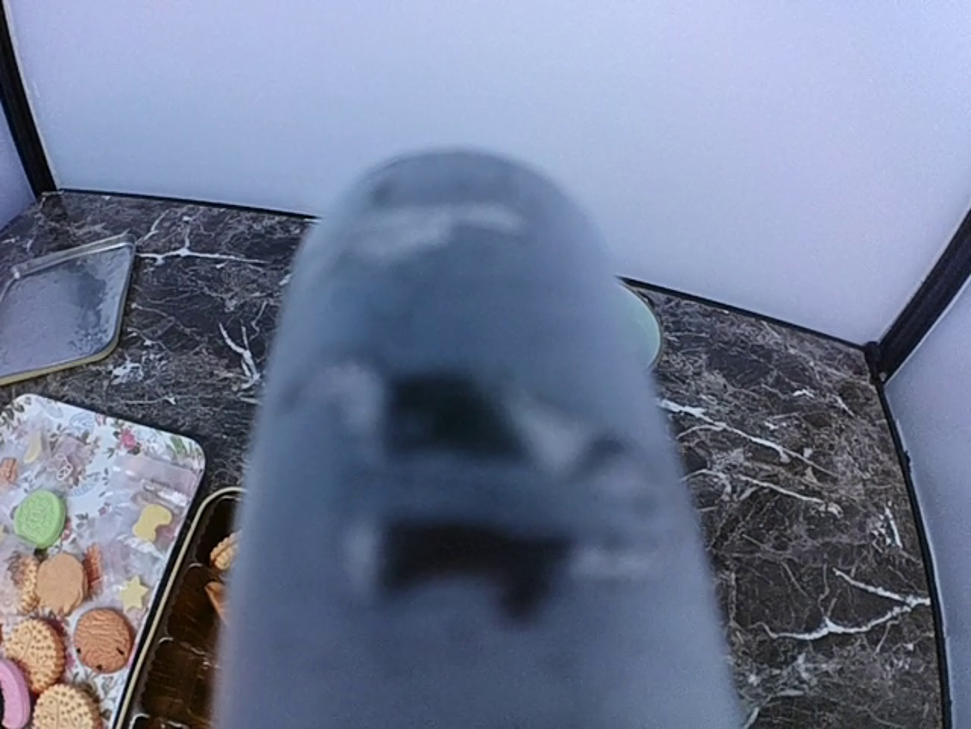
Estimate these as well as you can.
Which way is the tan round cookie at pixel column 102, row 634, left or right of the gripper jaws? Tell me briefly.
Left, no doubt.
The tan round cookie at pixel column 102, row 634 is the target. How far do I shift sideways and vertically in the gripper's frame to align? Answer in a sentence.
It's 8.7 inches left and 6.0 inches down.
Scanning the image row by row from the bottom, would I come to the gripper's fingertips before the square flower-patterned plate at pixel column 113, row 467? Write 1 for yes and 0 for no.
1.
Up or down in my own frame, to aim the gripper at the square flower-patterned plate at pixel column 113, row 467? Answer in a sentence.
Move down.
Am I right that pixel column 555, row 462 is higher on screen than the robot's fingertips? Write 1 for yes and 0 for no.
1.
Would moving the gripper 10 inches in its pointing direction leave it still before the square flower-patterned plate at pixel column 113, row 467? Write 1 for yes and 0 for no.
0
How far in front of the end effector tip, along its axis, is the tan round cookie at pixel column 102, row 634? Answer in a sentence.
That'd be 2.9 inches.
